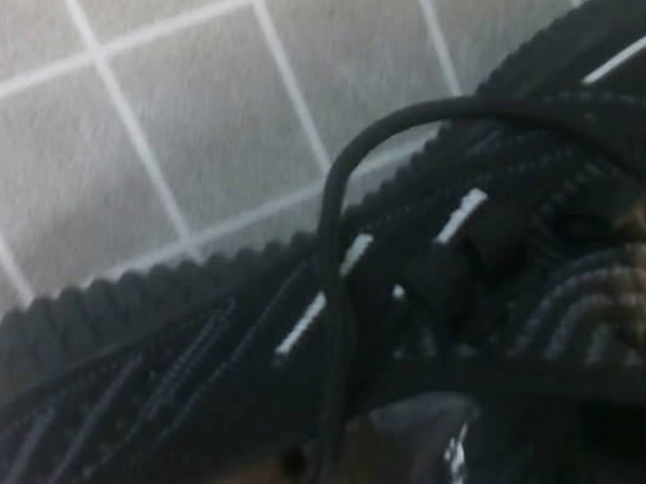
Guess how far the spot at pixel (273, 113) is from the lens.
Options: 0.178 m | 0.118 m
0.178 m
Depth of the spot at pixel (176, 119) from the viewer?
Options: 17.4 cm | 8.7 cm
17.4 cm
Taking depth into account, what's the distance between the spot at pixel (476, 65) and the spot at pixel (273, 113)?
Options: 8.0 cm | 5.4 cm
5.4 cm
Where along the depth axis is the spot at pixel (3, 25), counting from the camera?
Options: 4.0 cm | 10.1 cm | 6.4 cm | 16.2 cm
16.2 cm
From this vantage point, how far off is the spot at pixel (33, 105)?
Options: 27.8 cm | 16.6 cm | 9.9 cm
16.6 cm
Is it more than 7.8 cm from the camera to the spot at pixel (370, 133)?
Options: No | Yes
Yes
